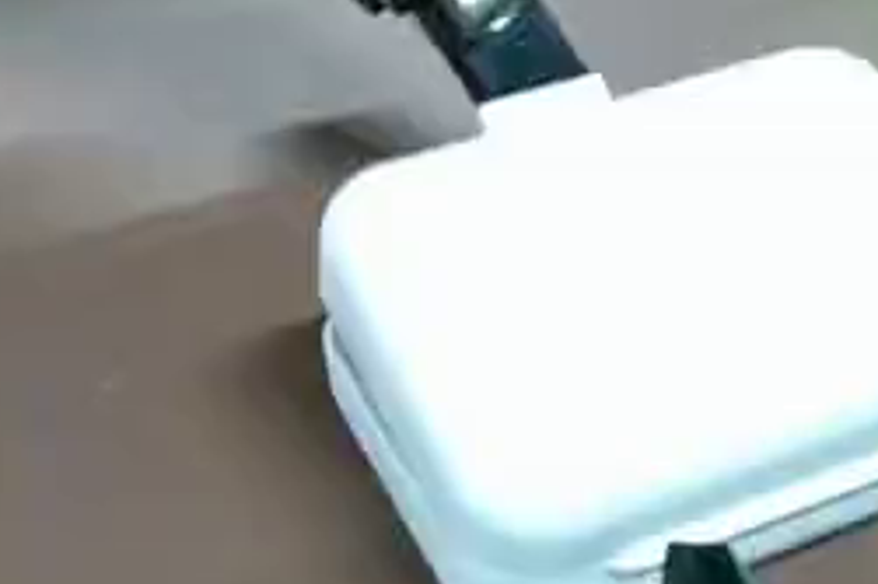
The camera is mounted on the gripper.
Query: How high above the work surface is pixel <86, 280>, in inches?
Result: 0
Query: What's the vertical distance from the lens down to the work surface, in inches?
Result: 7
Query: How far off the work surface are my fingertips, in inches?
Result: 2
